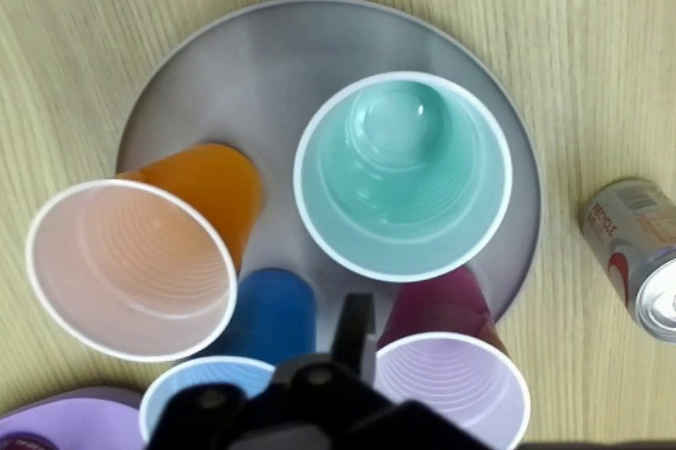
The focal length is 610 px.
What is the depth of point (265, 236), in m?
0.397
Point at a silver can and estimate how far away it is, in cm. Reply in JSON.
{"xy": [662, 261], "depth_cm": 30.1}
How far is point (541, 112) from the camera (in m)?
0.365
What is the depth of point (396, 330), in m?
0.332
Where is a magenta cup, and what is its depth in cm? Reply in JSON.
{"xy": [446, 366], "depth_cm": 36.3}
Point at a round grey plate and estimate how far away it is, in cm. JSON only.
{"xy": [237, 90], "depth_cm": 35.5}
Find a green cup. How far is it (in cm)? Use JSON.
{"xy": [402, 162], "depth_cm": 37.2}
